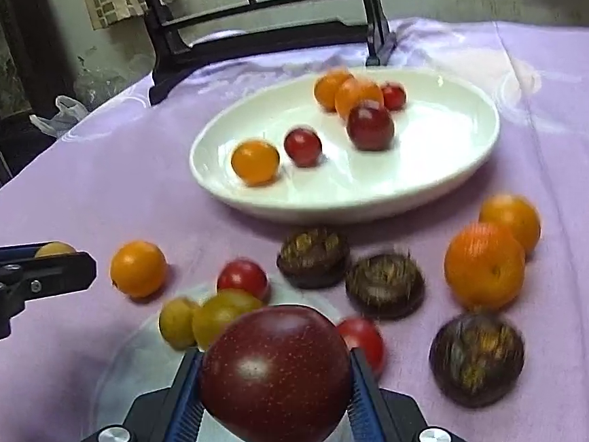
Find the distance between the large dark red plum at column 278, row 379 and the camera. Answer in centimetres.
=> 9.6
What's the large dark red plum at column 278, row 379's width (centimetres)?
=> 3.8
